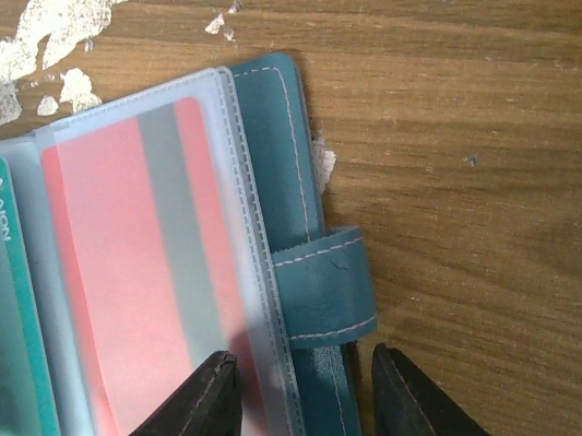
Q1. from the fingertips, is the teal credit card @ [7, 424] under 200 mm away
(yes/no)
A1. yes

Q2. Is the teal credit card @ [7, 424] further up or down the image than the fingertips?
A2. down

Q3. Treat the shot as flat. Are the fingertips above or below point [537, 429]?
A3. above

